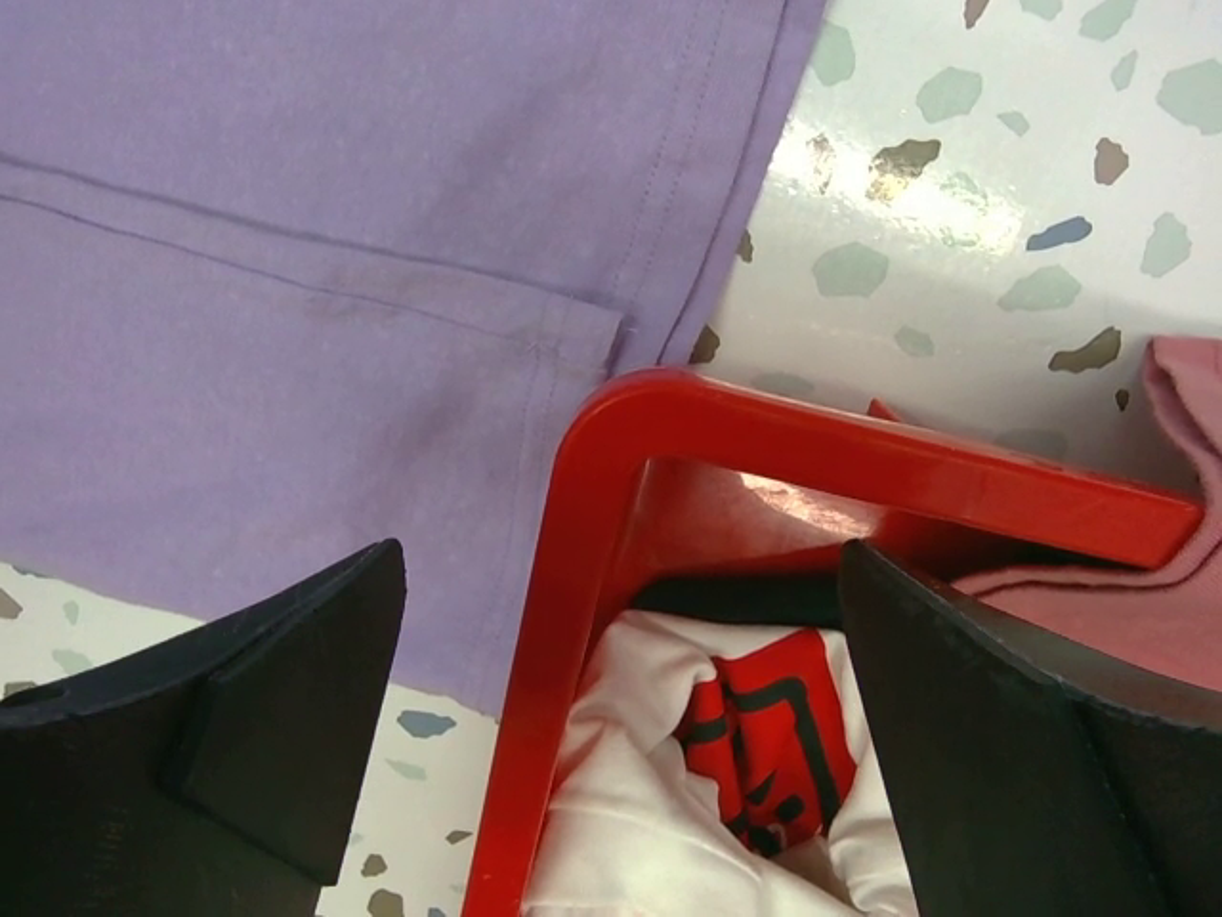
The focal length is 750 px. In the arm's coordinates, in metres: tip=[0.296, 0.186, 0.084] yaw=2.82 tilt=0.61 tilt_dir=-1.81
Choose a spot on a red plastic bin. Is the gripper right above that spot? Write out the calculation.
Red plastic bin: at (802, 449)
Going straight down, the gripper lands at: (619, 560)
Offset right in the image ≈ 0.033 m
Offset up in the image ≈ 0.025 m
Image right, in the arm's axes = (cos(yaw), sin(yaw)) = (cos(2.82), sin(2.82)) = (-0.949, 0.316)
Image up, in the arm's axes = (-sin(yaw), cos(yaw)) = (-0.316, -0.949)
Move = offset right × image right + offset up × image up = 0.033 × (-0.949, 0.316) + 0.025 × (-0.316, -0.949) = (-0.039, -0.013) m
Goal = tip + move = (0.296, 0.186) + (-0.039, -0.013) = (0.257, 0.173) m
Distance to move = √((-0.039)² + (-0.013)²) = 0.041 m
Lined up (within 0.02 m)? 0.041 ≥ 0.02, so no
